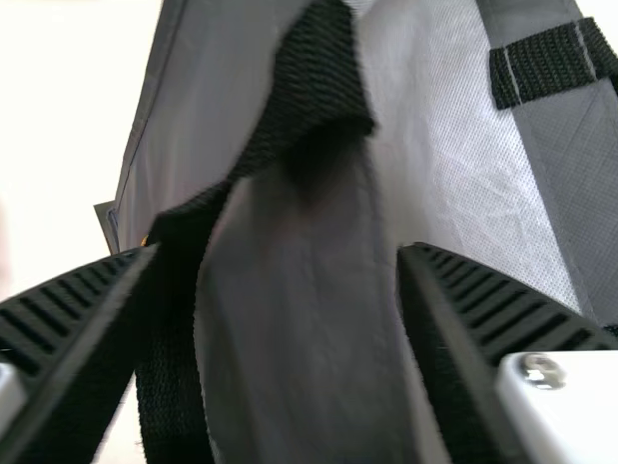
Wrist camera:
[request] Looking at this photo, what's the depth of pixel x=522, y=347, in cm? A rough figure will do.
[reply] Looks like 7 centimetres.
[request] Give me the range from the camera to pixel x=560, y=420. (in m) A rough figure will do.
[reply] The camera is 0.06 metres from pixel x=560, y=420.
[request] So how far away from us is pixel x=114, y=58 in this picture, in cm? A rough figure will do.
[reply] It's 48 centimetres away.
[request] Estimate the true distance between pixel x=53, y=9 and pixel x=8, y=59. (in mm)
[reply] I'd say 87 millimetres.
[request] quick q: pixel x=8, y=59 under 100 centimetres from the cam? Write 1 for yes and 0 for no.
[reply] 1
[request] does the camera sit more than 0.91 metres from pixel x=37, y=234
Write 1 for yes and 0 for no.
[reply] 0
